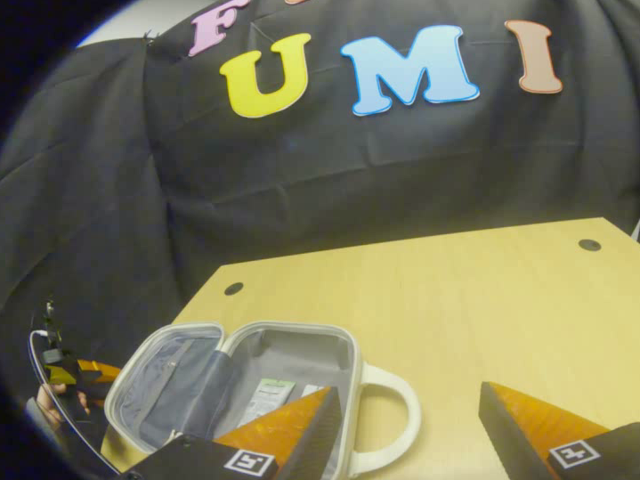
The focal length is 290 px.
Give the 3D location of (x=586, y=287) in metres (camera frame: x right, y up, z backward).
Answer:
(0.445, -0.083, -0.319)

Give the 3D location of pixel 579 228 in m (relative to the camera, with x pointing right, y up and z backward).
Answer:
(0.614, 0.053, -0.477)

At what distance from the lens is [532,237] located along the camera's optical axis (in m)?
0.512

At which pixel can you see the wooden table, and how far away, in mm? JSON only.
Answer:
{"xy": [510, 313], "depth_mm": 348}

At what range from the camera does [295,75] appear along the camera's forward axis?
2.328 feet

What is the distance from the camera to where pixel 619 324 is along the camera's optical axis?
0.719 feet

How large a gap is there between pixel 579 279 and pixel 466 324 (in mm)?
250

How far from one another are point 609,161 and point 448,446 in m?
0.925

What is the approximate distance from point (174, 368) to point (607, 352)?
0.663 m

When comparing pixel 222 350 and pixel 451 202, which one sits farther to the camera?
pixel 451 202

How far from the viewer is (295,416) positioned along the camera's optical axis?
10.7 cm

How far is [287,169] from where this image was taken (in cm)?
83.0

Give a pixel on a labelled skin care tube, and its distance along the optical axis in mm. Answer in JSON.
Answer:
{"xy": [269, 398], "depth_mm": 348}

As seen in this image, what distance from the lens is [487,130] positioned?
0.606 metres

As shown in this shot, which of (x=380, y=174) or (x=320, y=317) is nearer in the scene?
(x=320, y=317)

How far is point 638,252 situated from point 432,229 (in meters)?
0.571

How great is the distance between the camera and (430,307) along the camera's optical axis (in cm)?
43.0

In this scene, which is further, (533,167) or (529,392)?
(533,167)

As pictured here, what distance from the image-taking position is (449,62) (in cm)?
56.3

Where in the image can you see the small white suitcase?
(145, 366)
